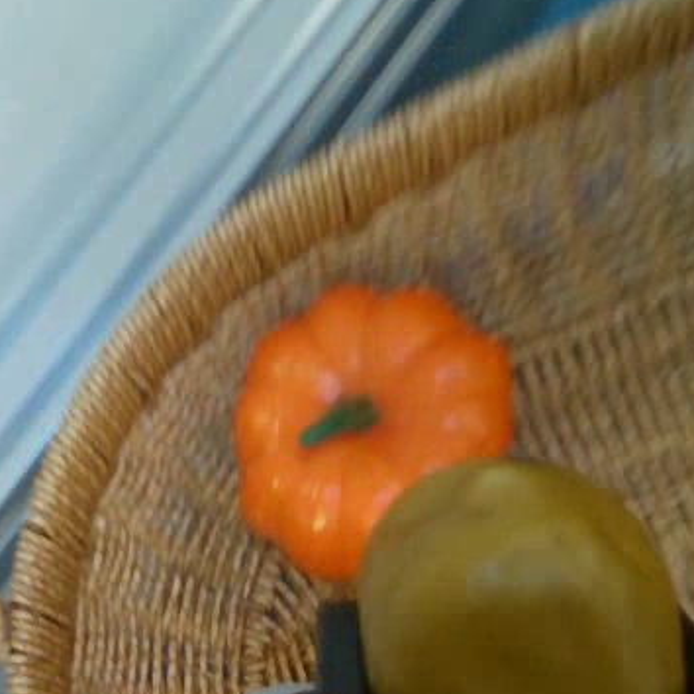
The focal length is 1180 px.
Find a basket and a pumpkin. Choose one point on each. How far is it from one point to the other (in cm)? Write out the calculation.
Basket: pixel (659, 197), depth ≈ 33.9 cm
Pumpkin: pixel (377, 389), depth ≈ 31.4 cm
Gap across the image ≈ 9.9 cm
Depth gap = 33.9 − 31.4 = 2.5 cm
Total distance = √(gap across the image² + depth gap²) = √(9.9² + 2.5²) = 10.2 cm
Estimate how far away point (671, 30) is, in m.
0.31
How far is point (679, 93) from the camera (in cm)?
32.1
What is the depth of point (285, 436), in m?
0.32
